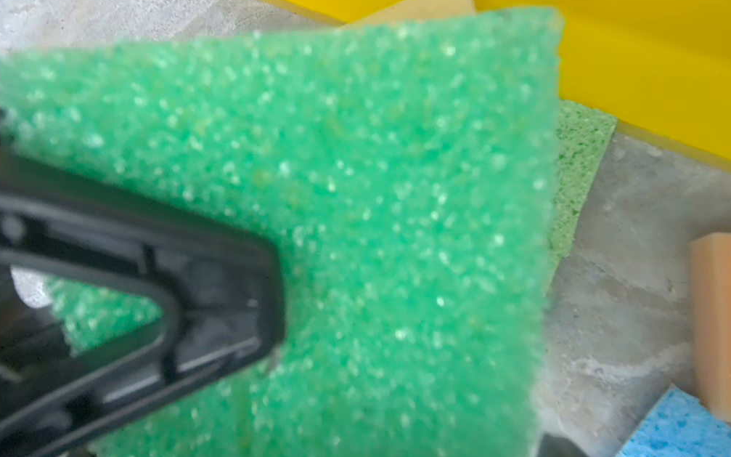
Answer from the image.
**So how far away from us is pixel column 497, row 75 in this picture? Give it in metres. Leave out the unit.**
0.075

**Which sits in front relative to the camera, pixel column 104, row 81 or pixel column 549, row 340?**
pixel column 104, row 81

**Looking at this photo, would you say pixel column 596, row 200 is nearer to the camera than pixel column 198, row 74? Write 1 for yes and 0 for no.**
0

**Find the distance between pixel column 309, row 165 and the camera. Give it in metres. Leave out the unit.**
0.072

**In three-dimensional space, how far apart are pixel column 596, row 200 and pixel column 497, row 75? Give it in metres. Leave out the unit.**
0.206

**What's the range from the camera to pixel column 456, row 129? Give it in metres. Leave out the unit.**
0.072

